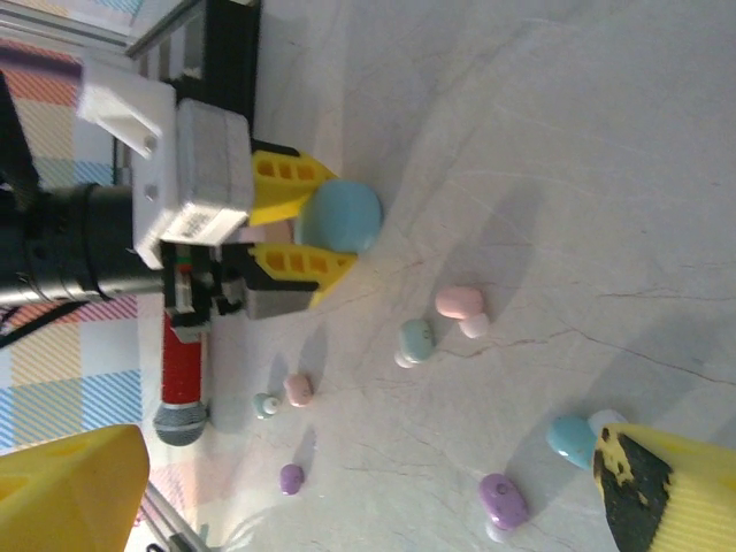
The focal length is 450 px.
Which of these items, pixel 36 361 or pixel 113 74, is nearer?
pixel 113 74

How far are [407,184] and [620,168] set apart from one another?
10.4 centimetres

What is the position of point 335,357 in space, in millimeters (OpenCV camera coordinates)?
(-18, 51, 290)

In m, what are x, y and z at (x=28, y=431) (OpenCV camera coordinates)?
(-0.496, 0.229, 0.664)

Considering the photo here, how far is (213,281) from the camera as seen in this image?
212 mm

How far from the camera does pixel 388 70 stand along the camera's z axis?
0.243 meters

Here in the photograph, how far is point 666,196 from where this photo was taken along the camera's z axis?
14.3 centimetres

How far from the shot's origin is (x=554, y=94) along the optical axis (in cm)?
17.1

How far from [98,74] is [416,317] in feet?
0.550

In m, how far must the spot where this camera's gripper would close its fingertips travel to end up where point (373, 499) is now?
0.196

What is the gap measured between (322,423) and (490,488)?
0.466 feet

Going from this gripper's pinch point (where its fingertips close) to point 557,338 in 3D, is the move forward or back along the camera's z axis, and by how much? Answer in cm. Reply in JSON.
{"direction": "forward", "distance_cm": 8.0}

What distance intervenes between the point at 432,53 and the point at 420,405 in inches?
6.89

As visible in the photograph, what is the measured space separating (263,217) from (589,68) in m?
0.172

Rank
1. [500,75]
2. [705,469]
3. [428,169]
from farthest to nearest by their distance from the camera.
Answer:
[428,169] > [500,75] > [705,469]

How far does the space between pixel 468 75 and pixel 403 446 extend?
0.188 meters

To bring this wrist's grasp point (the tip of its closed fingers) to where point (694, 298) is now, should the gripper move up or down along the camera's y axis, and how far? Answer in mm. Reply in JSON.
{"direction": "up", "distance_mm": 29}

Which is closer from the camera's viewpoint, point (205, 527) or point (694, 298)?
point (694, 298)

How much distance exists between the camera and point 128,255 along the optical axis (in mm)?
211

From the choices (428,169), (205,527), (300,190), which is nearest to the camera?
(428,169)

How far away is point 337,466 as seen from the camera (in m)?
0.291

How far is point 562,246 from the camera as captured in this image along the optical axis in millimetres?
170

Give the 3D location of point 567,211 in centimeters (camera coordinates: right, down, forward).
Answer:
(7.7, -2.5, 16.9)

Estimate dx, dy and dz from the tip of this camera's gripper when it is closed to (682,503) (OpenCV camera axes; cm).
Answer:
(4.7, -0.1, -2.5)

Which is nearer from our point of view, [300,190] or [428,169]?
[428,169]

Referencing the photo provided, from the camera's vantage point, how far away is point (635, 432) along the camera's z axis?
0.083 meters

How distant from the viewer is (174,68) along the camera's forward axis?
1.328ft
